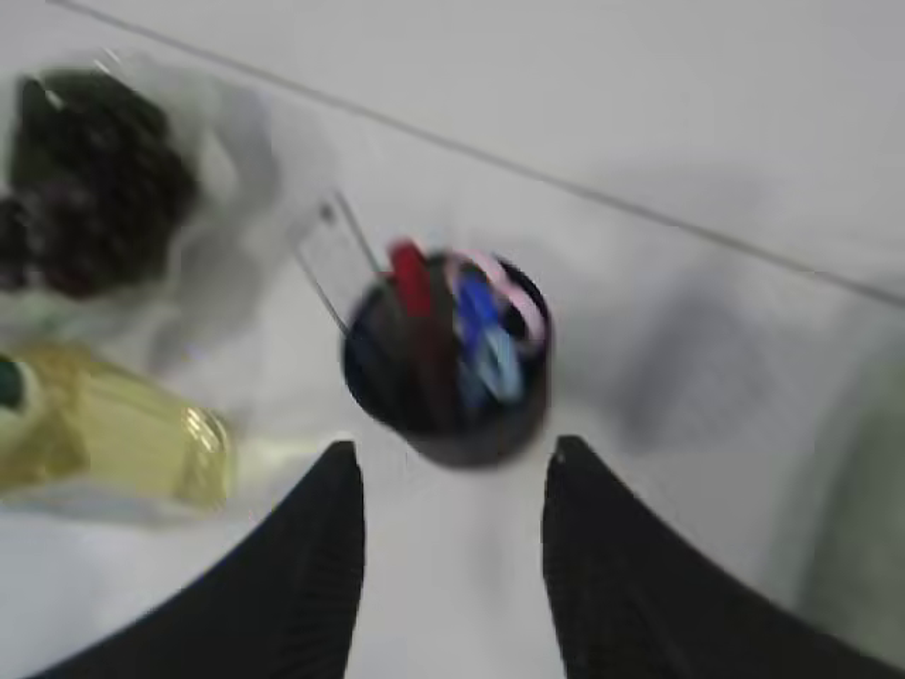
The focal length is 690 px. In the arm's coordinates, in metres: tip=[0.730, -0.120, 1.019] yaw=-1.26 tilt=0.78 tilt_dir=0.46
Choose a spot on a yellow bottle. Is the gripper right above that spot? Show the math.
Yellow bottle: pixel (120, 446)
Where the gripper would land: (514, 523)
Gap right in the image ≈ -0.145 m
Gap up in the image ≈ 0.028 m
Image right, in the arm's axes = (cos(yaw), sin(yaw)) = (cos(-1.26), sin(-1.26)) = (0.306, -0.952)
Image up, in the arm's axes = (-sin(yaw), cos(yaw)) = (0.952, 0.306)
Move = gap right × image right + gap up × image up = -0.145 × (0.306, -0.952) + 0.028 × (0.952, 0.306) = (-0.018, 0.147) m
Goal = tip + move = (0.730, -0.120) + (-0.018, 0.147) = (0.712, 0.027) m
Distance to move = √((-0.018)² + 0.147²) = 0.148 m
Lined up (within 0.02 m)? 0.148 ≥ 0.02, so no
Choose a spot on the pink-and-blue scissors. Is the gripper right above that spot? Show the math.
Pink-and-blue scissors: pixel (495, 323)
Where the gripper would land: (514, 523)
Gap right in the image ≈ 0.002 m
Gap up in the image ≈ 0.065 m
Image right, in the arm's axes = (cos(yaw), sin(yaw)) = (cos(-1.26), sin(-1.26)) = (0.306, -0.952)
Image up, in the arm's axes = (-sin(yaw), cos(yaw)) = (0.952, 0.306)
Move = gap right × image right + gap up × image up = 0.002 × (0.306, -0.952) + 0.065 × (0.952, 0.306) = (0.062, 0.018) m
Goal = tip + move = (0.730, -0.120) + (0.062, 0.018) = (0.792, -0.102) m
Distance to move = √(0.062² + 0.018²) = 0.065 m
Lined up (within 0.02 m)? 0.065 ≥ 0.02, so no
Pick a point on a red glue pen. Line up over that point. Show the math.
Red glue pen: pixel (412, 280)
Where the gripper would land: (514, 523)
Gap right in the image ≈ -0.031 m
Gap up in the image ≈ 0.087 m
Image right, in the arm's axes = (cos(yaw), sin(yaw)) = (cos(-1.26), sin(-1.26)) = (0.306, -0.952)
Image up, in the arm's axes = (-sin(yaw), cos(yaw)) = (0.952, 0.306)
Move = gap right × image right + gap up × image up = -0.031 × (0.306, -0.952) + 0.087 × (0.952, 0.306) = (0.073, 0.056) m
Goal = tip + move = (0.730, -0.120) + (0.073, 0.056) = (0.803, -0.064) m
Distance to move = √(0.073² + 0.056²) = 0.092 m
Lined up already (within 0.02 m)? 0.092 ≥ 0.02, so no
